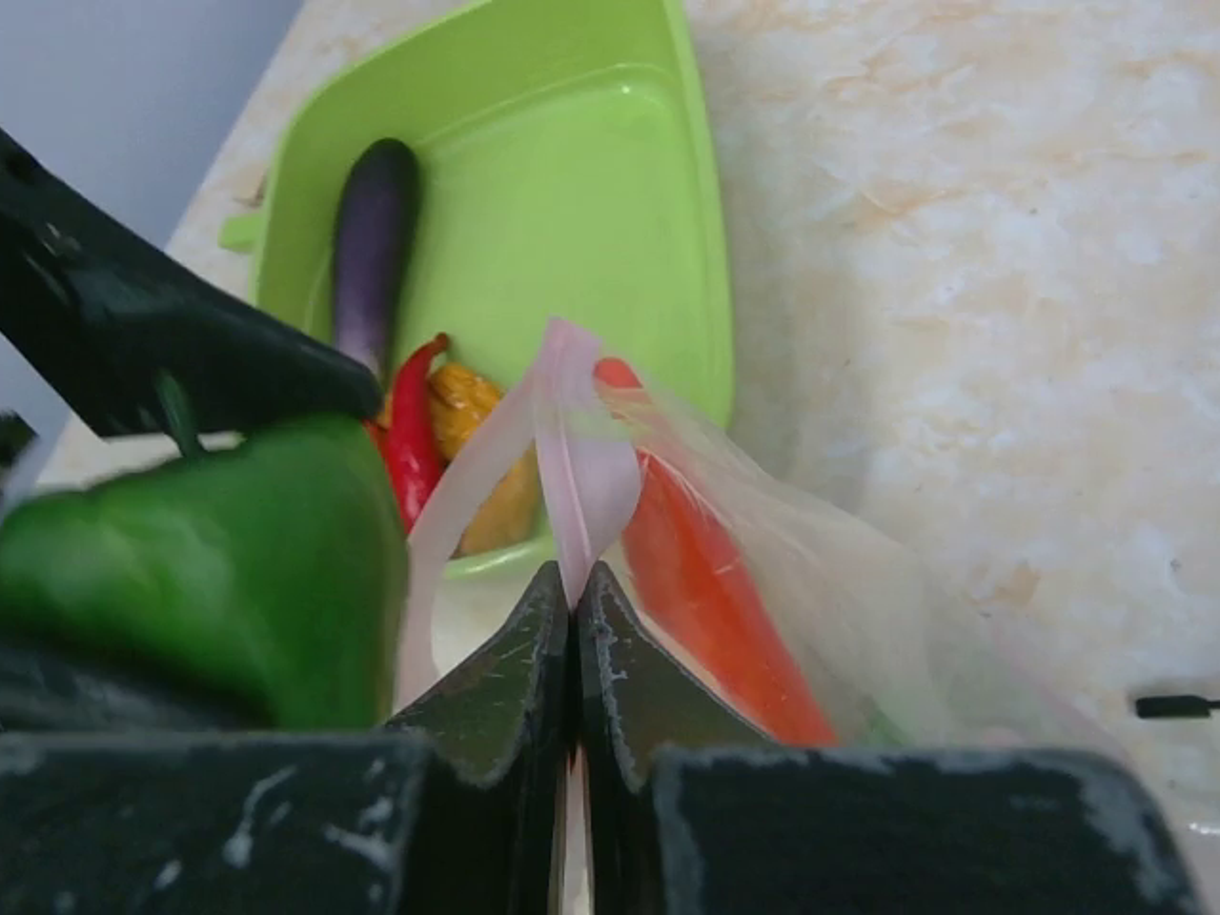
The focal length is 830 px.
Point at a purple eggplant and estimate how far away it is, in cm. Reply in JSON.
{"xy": [376, 220], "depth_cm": 52.9}
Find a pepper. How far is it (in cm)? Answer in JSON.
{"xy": [214, 570], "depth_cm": 13.1}
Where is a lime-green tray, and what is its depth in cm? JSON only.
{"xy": [540, 96], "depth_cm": 54.4}
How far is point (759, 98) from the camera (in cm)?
49.0
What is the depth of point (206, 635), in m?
0.132
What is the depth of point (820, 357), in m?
0.418
